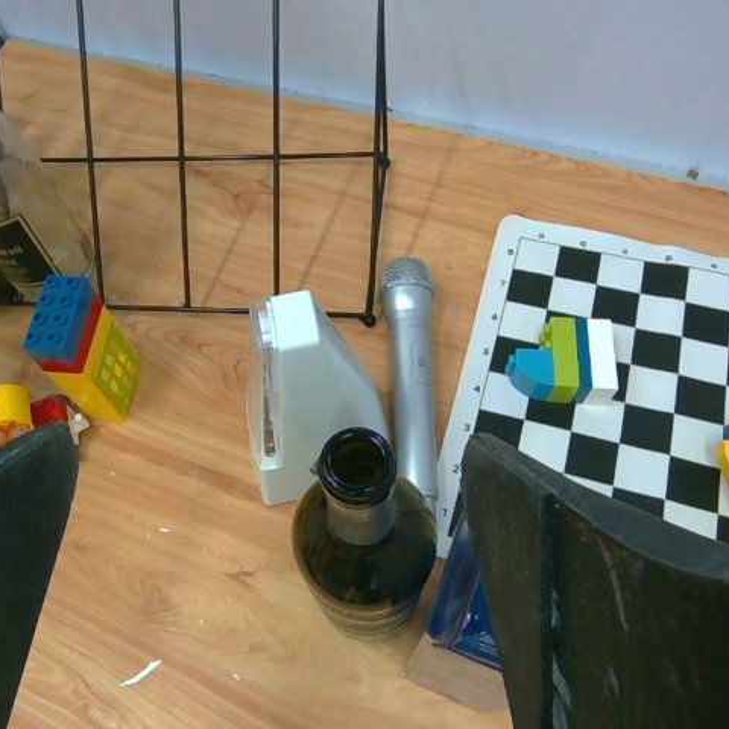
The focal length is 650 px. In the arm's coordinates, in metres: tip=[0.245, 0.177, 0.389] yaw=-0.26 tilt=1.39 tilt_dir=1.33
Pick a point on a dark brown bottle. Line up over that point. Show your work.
Dark brown bottle: at (360, 532)
Where the gripper would land: (328, 592)
Gap right in the image ≈ 0.018 m
Gap up in the image ≈ 0.012 m
Image right, in the arm's axes = (cos(yaw), sin(yaw)) = (cos(-0.26), sin(-0.26)) = (0.966, -0.257)
Image up, in the arm's axes = (-sin(yaw), cos(yaw)) = (0.257, 0.966)
Move = gap right × image right + gap up × image up = 0.018 × (0.966, -0.257) + 0.012 × (0.257, 0.966) = (0.020, 0.007) m
Target = tip + move = (0.245, 0.177) + (0.020, 0.007) = (0.265, 0.184) m
Distance to move = √(0.020² + 0.007²) = 0.021 m
Already lined up (within 0.02 m)? 0.021 ≥ 0.02, so no
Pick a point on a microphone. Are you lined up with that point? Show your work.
Microphone: at (409, 378)
Where the gripper would land: (328, 592)
Gap right in the image ≈ 0.061 m
Gap up in the image ≈ 0.189 m
Image right, in the arm's axes = (cos(yaw), sin(yaw)) = (cos(-0.26), sin(-0.26)) = (0.966, -0.257)
Image up, in the arm's axes = (-sin(yaw), cos(yaw)) = (0.257, 0.966)
Move = gap right × image right + gap up × image up = 0.061 × (0.966, -0.257) + 0.189 × (0.257, 0.966) = (0.107, 0.167) m
Target = tip + move = (0.245, 0.177) + (0.107, 0.167) = (0.352, 0.344) m
Distance to move = √(0.107² + 0.167²) = 0.198 m
Lined up (within 0.02 m)? 0.198 ≥ 0.02, so no
